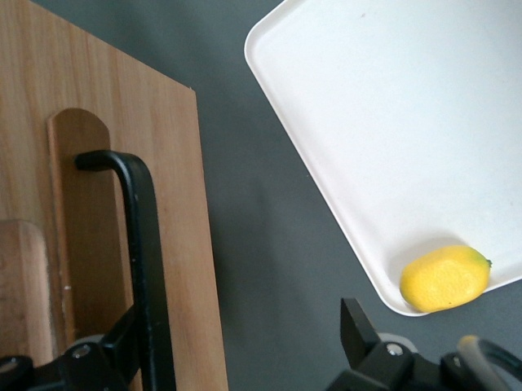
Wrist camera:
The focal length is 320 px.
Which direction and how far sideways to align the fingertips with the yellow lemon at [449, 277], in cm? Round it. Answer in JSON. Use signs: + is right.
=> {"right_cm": 18}
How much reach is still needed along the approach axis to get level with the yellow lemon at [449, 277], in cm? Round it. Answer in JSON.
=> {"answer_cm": 13}
